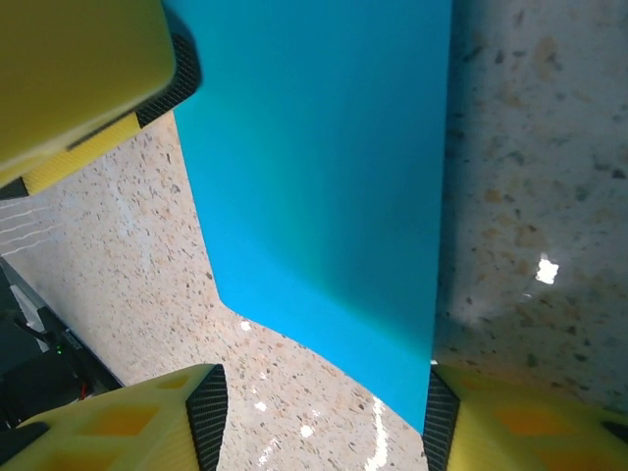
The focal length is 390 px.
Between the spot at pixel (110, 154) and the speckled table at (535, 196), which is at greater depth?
The spot at pixel (110, 154) is deeper.
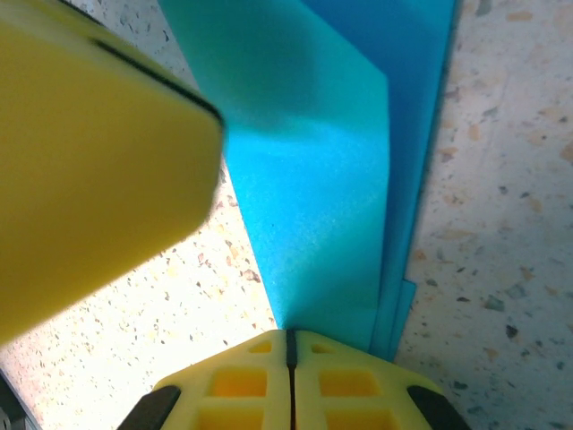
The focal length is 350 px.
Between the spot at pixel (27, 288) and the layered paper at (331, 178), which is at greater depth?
The layered paper at (331, 178) is deeper.
